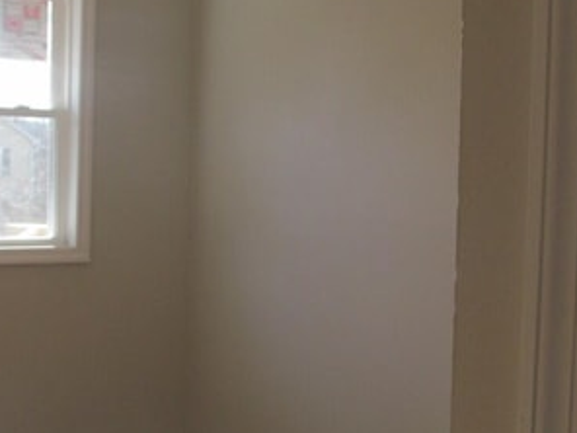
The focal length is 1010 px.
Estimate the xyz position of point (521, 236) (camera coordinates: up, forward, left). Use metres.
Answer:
(-0.01, 0.74, -0.17)

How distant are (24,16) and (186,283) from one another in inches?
51.9

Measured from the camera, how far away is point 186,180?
14.4 feet

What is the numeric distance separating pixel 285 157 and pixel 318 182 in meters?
0.23

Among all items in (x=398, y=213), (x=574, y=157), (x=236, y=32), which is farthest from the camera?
(x=236, y=32)

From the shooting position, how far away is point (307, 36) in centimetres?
372

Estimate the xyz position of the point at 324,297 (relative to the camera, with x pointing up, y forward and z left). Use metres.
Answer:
(-0.29, 3.65, -0.13)

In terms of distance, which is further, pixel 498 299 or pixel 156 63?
pixel 156 63

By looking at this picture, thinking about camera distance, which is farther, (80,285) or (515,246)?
(80,285)

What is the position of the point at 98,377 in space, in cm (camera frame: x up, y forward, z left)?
(-67, 418, 79)

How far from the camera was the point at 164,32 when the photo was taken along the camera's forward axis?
4.28 meters

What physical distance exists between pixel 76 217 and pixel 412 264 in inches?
59.7

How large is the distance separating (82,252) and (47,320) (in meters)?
0.31

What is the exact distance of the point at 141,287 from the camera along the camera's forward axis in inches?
168

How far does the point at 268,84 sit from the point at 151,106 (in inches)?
23.8

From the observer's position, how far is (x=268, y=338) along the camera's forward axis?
12.9 feet

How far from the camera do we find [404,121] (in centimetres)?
328

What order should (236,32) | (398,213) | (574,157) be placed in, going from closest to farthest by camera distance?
(574,157), (398,213), (236,32)

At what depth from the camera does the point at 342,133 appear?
3.55 meters

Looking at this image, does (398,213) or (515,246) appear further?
(398,213)

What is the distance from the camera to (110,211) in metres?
4.18

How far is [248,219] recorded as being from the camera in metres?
4.05

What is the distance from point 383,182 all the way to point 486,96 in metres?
2.60
